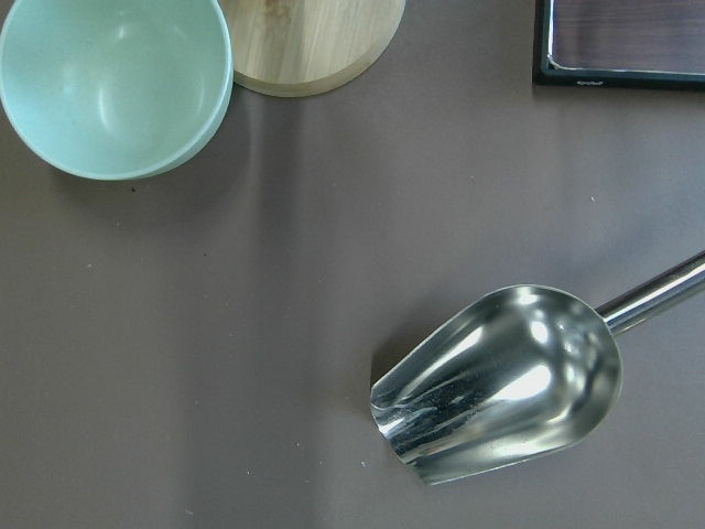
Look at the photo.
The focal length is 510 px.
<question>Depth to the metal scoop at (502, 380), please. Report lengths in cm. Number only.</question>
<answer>30.6</answer>
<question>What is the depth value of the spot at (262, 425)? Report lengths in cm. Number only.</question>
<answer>33.3</answer>
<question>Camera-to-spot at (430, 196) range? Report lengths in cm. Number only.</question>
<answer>33.2</answer>
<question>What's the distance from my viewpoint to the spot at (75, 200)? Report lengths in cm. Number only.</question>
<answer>34.2</answer>
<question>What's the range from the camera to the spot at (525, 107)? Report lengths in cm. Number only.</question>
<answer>33.2</answer>
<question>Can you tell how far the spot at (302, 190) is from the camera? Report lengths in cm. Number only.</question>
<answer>33.6</answer>
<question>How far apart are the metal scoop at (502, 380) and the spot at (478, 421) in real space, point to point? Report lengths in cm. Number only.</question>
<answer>2.9</answer>
